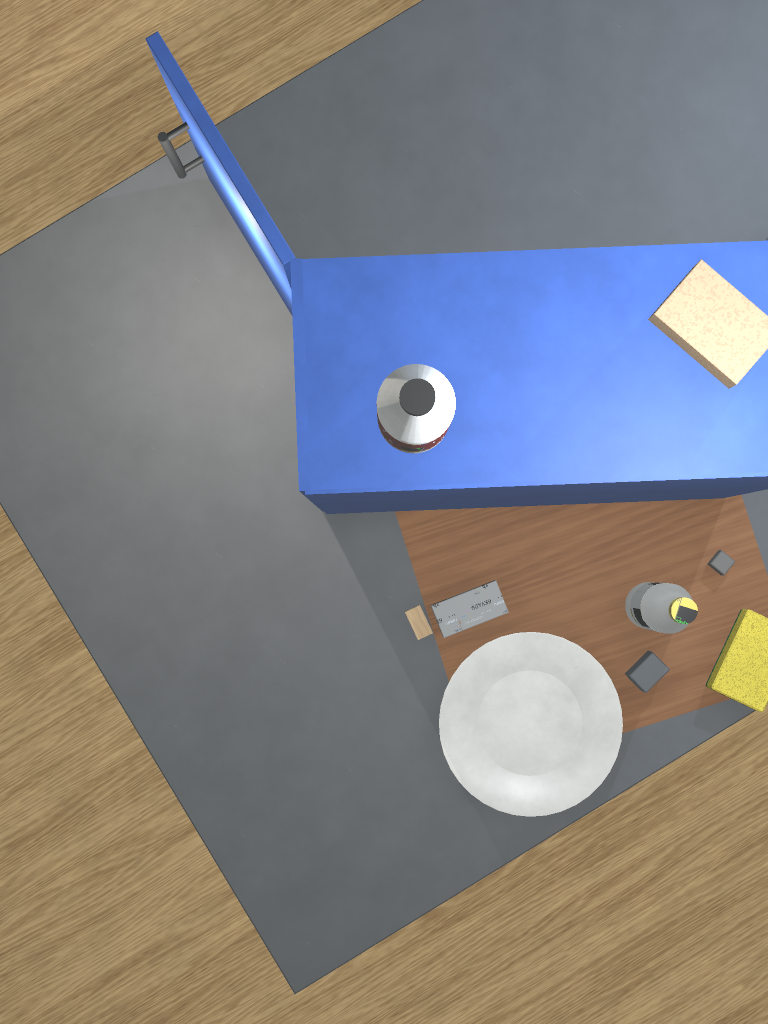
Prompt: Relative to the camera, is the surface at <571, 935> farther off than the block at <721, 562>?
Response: Yes

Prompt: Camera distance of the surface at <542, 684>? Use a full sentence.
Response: The estimated depth of the surface at <542, 684> from the camera is 1.91 metres.

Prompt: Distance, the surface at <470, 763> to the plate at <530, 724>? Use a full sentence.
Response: The distance from the surface at <470, 763> to the plate at <530, 724> is 0.09 metres.

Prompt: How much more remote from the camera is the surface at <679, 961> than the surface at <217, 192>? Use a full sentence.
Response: The depth of the surface at <679, 961> minus the depth of the surface at <217, 192> comes out to 0.71 metres.

